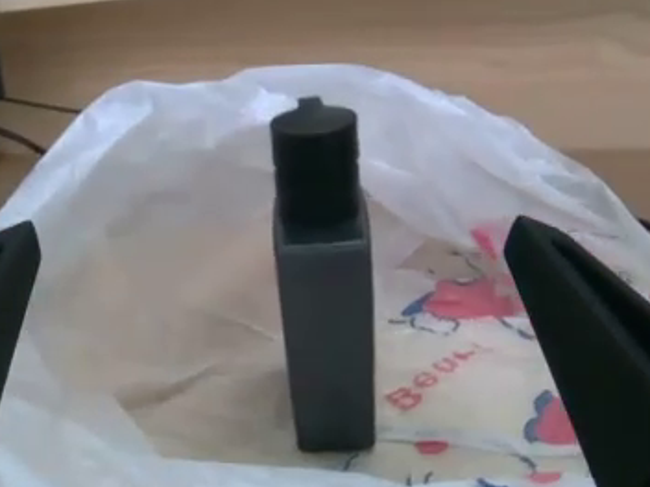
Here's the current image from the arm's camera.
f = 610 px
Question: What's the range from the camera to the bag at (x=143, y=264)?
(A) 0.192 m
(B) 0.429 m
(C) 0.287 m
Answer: C

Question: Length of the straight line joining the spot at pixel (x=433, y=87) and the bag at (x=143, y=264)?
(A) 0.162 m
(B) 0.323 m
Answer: B

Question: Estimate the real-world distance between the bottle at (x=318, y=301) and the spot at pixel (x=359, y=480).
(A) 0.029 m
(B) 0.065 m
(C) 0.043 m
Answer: B

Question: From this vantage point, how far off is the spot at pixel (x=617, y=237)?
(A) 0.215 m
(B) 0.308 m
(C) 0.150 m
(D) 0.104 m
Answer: B

